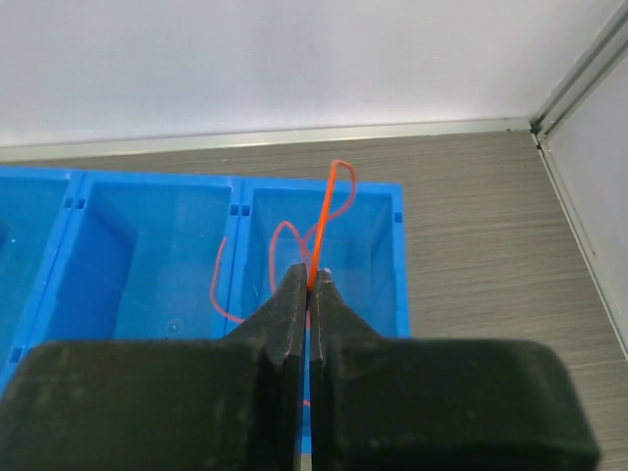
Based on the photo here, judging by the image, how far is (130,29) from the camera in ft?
1.282

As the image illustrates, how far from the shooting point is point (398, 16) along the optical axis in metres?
0.408

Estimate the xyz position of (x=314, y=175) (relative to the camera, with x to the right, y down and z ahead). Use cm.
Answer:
(-0.1, -7.9, 50.6)

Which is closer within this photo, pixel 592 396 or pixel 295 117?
pixel 592 396

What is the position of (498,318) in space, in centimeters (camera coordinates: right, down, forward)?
(20.8, 9.5, 43.4)

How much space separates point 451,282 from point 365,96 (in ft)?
0.865

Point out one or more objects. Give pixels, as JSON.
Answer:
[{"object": "lone cable", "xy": [324, 211]}]

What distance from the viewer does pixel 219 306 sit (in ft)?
1.028

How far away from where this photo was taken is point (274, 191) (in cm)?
36.8

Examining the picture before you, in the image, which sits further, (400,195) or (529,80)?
(529,80)

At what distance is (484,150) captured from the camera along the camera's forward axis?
536mm

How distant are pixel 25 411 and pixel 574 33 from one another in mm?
593

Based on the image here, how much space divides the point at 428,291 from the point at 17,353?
39.1 cm

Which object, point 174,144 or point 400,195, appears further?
point 174,144

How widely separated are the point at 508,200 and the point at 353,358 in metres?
0.533

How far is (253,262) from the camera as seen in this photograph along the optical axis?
0.370 m

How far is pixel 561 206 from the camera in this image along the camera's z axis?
504 mm

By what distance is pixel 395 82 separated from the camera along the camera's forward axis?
19.37 inches
